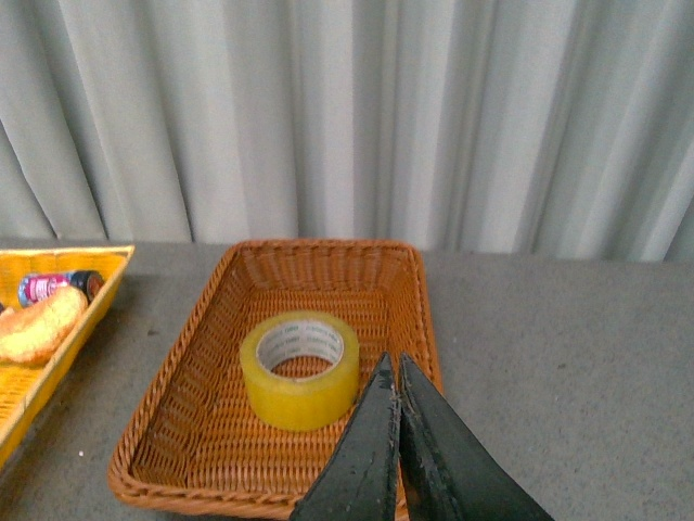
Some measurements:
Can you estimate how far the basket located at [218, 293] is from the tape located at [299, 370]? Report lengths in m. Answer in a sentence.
The estimated distance from the basket located at [218, 293] to the tape located at [299, 370] is 0.130 m.
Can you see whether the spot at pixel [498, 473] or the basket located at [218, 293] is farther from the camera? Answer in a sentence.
Of the spot at pixel [498, 473] and the basket located at [218, 293], the more remote from the camera is the basket located at [218, 293].
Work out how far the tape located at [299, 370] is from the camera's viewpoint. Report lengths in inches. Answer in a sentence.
The tape located at [299, 370] is at a depth of 17.8 in.
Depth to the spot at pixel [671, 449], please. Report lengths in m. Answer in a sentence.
The camera sees the spot at pixel [671, 449] at a depth of 0.380 m.
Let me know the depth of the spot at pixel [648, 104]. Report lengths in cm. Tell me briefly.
The depth of the spot at pixel [648, 104] is 53.6 cm.
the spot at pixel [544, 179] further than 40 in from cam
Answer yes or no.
no
